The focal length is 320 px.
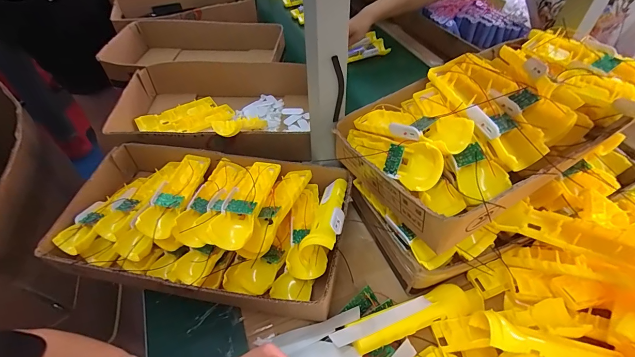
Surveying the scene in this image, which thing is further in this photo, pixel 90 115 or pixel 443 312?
pixel 90 115

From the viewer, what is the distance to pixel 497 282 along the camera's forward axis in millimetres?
454

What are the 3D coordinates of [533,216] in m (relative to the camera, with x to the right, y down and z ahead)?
(0.272, 0.048, 0.402)

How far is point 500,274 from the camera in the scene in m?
0.458

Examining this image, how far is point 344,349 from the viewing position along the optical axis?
0.369 meters

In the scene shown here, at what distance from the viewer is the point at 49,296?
0.571 meters

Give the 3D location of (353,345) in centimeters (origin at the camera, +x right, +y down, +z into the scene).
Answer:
(4.1, 19.1, 36.7)

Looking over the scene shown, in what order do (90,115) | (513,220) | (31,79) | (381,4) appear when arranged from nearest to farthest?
(513,220) → (381,4) → (90,115) → (31,79)

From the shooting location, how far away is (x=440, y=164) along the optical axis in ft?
1.113

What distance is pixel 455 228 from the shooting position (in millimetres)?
325

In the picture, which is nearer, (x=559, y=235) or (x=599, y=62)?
(x=559, y=235)

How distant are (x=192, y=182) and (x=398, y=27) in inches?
30.09

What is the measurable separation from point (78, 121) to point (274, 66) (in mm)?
1191

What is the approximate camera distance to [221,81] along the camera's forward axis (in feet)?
2.455

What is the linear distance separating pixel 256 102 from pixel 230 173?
261mm

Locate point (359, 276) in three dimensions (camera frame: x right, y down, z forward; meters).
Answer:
(0.063, 0.148, 0.481)

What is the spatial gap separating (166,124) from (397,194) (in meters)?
0.512

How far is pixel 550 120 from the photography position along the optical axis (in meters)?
0.367

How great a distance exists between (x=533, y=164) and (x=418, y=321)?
0.742 feet

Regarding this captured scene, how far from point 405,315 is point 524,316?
144 mm

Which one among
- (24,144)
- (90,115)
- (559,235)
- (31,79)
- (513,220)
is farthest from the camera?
(31,79)

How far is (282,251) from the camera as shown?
0.448 meters
